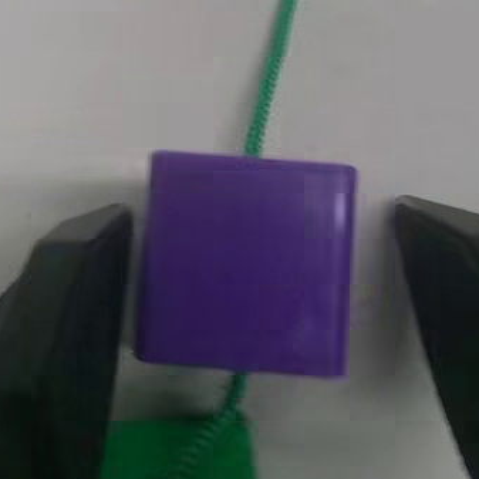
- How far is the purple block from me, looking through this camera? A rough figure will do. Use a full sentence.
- Looking through the camera, the purple block is about 3 in away.
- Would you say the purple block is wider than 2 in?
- no
